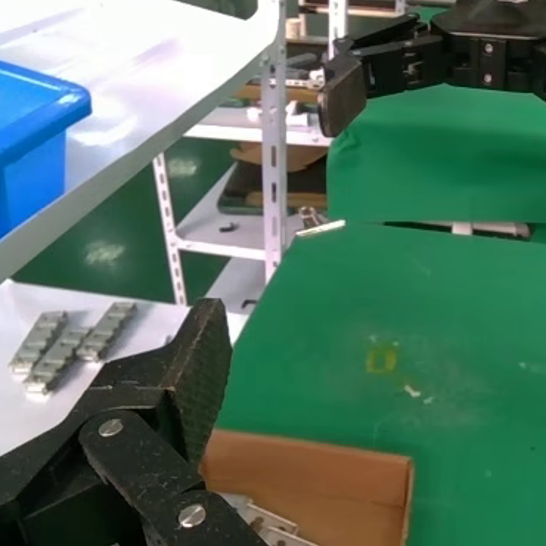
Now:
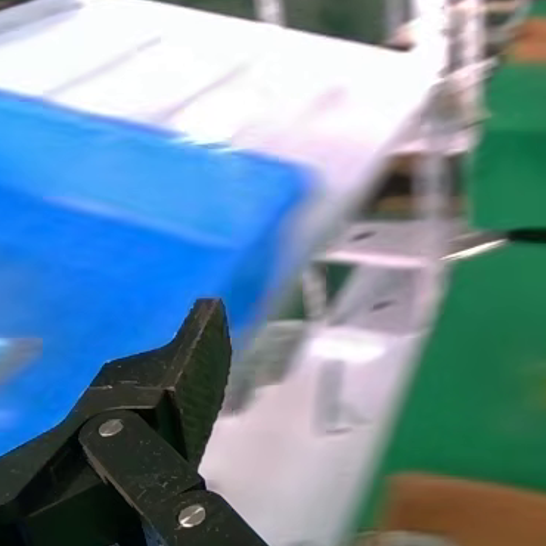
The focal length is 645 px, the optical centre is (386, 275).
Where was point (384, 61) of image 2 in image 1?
[222, 24]
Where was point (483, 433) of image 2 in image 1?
[303, 395]
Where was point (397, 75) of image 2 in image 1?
[233, 38]
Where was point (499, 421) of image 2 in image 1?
[321, 384]
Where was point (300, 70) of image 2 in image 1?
[132, 22]
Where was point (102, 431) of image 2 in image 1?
on the gripper
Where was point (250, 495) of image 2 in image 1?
hidden
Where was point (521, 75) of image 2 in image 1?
hidden
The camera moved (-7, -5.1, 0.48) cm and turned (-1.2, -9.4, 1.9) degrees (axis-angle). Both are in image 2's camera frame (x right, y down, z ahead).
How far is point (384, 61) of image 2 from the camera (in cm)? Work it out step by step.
Match in image 1: (222, 24)
Lens distortion: small
With the camera's turn undone = (222, 24) rotated by (1.2, 9.4, -1.9) degrees = (322, 19)
Parallax in x = 322 - 384 = -62 px
Pixels from centre = 322 - 386 = -64 px
Depth = (focal length × move right - pixels from centre × move ahead) / parallax = (645 × (-7) - (-64) × 0.48) / (-62) = (-4515 - (-30.72)) / (-62) = -4484.28 / (-62) = 72.3 cm
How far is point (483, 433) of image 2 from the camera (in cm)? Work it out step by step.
Match in image 1: (303, 395)
Lens distortion: small
With the camera's turn undone = (303, 395) rotated by (1.2, 9.4, -1.9) degrees = (413, 381)
Parallax in x = 413 - 483 = -70 px
Pixels from centre = 413 - 386 = 27 px
Depth = (focal length × move right - pixels from centre × move ahead) / parallax = (645 × (-7) - 27 × 0.48) / (-70) = (-4515 - 12.96) / (-70) = -4527.96 / (-70) = 64.7 cm
